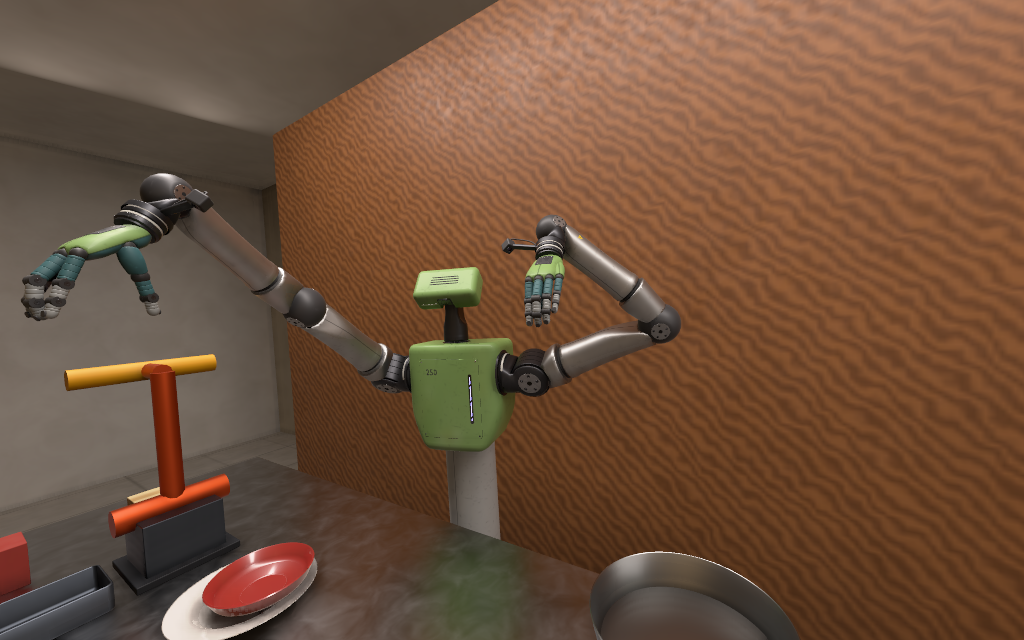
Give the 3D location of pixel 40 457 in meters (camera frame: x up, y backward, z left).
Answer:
(-1.189, -3.310, 4.076)

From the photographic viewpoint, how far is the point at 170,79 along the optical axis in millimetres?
2595

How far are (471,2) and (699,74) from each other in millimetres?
1626

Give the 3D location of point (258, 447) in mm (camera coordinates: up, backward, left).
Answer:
(-1456, -4372, 2894)

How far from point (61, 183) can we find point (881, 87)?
5.604 meters

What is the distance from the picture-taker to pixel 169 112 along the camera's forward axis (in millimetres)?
2992

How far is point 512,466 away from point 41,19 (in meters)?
3.368

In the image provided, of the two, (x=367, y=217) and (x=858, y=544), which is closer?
(x=858, y=544)

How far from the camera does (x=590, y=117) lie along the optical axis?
1.275m

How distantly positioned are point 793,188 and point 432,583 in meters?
1.254

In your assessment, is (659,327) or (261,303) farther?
(261,303)

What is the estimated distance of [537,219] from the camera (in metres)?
1.405

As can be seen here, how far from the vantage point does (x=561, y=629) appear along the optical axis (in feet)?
2.034

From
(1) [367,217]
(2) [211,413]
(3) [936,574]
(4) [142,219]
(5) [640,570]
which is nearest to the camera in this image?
(4) [142,219]

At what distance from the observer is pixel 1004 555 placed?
0.832 metres

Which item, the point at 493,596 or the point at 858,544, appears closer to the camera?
the point at 493,596

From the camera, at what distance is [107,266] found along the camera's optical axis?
368.8cm

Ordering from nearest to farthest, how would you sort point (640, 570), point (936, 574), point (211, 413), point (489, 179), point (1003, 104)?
point (640, 570), point (1003, 104), point (936, 574), point (489, 179), point (211, 413)

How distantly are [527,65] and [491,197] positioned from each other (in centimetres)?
47.7

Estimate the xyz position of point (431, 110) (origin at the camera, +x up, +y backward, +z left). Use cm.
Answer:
(90.5, -165.5, 34.8)

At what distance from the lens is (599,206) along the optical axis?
1.276 meters

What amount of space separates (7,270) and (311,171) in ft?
10.728

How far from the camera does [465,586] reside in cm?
72.9
